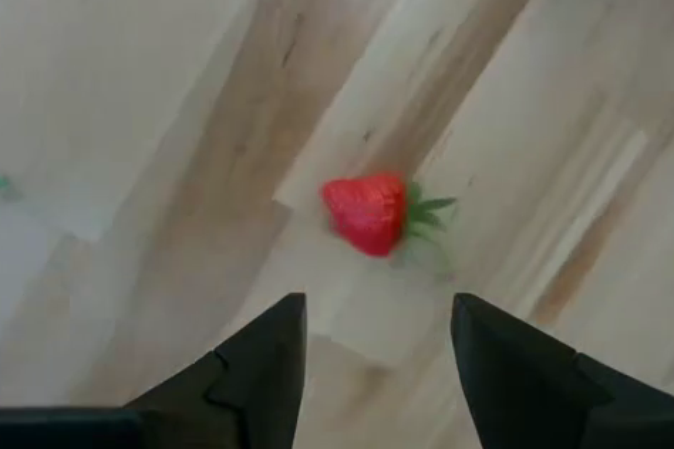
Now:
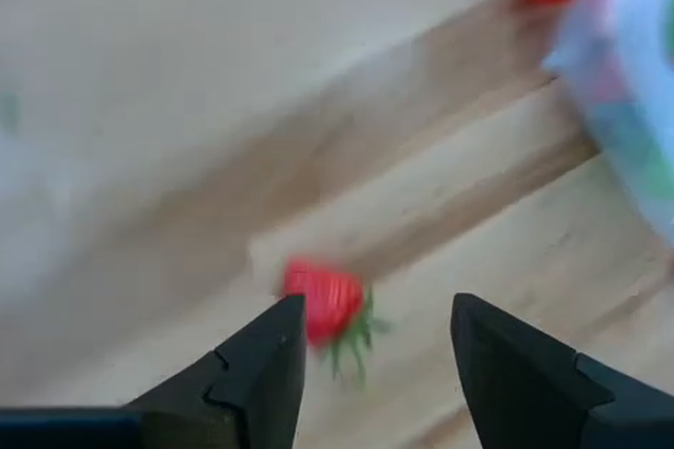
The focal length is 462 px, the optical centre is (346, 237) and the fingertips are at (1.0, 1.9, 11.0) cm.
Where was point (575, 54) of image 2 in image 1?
out of view
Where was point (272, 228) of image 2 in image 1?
[290, 166]
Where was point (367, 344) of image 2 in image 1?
[436, 225]
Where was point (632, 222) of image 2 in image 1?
out of view
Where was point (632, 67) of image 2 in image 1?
out of view
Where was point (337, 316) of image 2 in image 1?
[389, 214]
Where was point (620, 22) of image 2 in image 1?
out of view
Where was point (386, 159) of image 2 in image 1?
[360, 37]
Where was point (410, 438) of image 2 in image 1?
[535, 303]
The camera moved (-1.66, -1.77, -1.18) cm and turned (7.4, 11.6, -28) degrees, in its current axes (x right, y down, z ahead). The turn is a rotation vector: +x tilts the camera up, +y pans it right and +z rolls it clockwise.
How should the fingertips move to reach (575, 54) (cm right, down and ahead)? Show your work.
Same point in image 1: out of view, so can't triangulate
Depth ≈ 16.9 cm
Right of the camera ≈ 8.5 cm
Down from the camera ≈ -6.8 cm
From the fingertips = (right, down, depth) - fingertips = (8.5, -6.8, 16.9) - (1.0, 1.9, 11.0) = (7.5, -8.7, 5.9) cm
Between the fingers? no
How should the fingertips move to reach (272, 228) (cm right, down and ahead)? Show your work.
Same point in image 1: (290, 166)
Lens distortion: small
Corrected for the turn = (290, 166) rotated by (-7.4, -11.6, 28) degrees = (224, 181)
Parallax in x = 224 - 272 = -48 px
Pixels from centre = 224 - 346 = -122 px
Depth = (focal length × move right - pixels from centre × move ahead) / parallax = (462 × (-1.66) - (-122) × (-1.18)) / (-48) = (-766.92 - 143.96) / (-48) = -910.88 / (-48) = 19.0 cm
Right of the camera = (x - centre x) × depth / focal length = (272 - 346) × 19.0 / 462 = -3.0 cm
Down from the camera = (y - centre y) × depth / focal length = (228 - 237) × 19.0 / 462 = -0.4 cm
From the fingertips = (right, down, depth) - fingertips = (-3.0, -0.4, 19.0) - (1.0, 1.9, 11.0) = (-4.0, -2.3, 8.0) cm
Between the fingers? no
